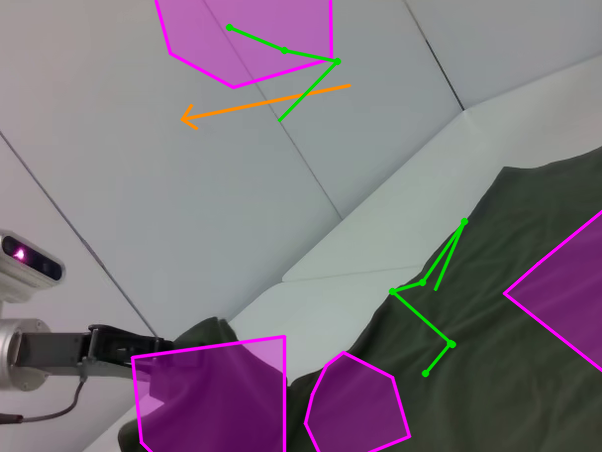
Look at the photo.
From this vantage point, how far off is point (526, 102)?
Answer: around 102.9 cm
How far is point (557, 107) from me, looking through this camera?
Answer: around 90.4 cm
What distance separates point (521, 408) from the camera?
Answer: around 37.9 cm
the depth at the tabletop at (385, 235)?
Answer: around 85.5 cm
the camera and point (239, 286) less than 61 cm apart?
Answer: no
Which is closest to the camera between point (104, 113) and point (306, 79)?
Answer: point (104, 113)
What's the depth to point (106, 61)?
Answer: around 90.3 cm
